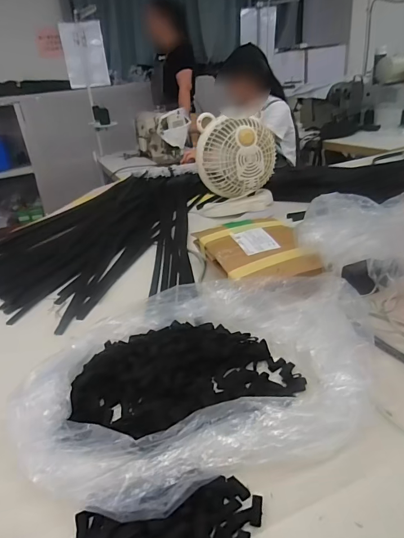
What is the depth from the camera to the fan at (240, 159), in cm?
100.9
